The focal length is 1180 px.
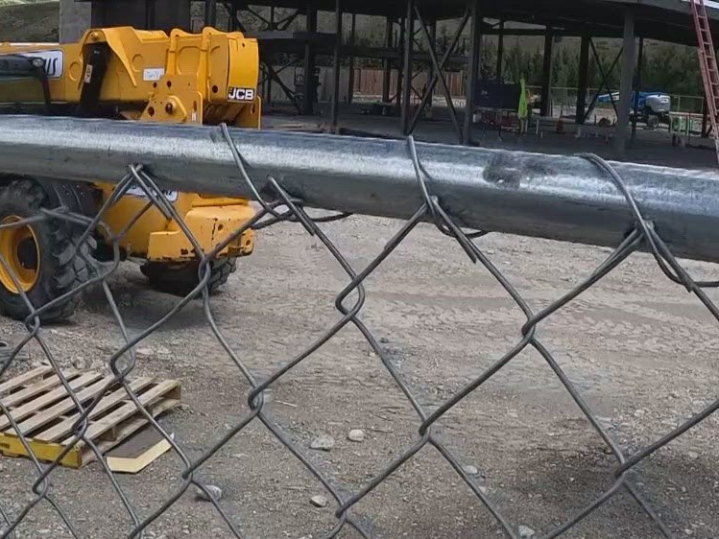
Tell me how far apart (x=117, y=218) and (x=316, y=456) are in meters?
2.01

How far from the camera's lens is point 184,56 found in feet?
32.4

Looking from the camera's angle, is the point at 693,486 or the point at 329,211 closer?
the point at 329,211

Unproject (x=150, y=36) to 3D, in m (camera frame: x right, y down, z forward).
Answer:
(-1.78, -1.98, 10.00)

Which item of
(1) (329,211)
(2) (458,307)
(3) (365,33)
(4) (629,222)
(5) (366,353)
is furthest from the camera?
(3) (365,33)

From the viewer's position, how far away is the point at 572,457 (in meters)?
7.02

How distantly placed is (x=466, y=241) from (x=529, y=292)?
1018 centimetres

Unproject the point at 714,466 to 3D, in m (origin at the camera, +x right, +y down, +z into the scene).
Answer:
(2.06, 1.15, 6.95)

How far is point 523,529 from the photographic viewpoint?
19.3ft

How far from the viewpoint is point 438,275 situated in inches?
476

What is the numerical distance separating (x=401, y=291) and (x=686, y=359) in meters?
2.93

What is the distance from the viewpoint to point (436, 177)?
3.76ft

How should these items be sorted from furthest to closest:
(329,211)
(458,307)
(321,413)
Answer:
(458,307)
(321,413)
(329,211)

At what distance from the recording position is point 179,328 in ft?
30.9

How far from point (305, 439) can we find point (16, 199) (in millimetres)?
3238

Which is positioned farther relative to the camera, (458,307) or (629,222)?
(458,307)

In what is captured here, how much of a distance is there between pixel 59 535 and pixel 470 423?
292 cm

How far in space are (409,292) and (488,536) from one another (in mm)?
5635

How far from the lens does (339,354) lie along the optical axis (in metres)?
8.88

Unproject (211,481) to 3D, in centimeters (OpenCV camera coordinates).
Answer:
(-78, 112, 614)

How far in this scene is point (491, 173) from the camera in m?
1.12

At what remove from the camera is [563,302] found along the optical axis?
3.52ft

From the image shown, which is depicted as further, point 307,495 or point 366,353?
point 366,353
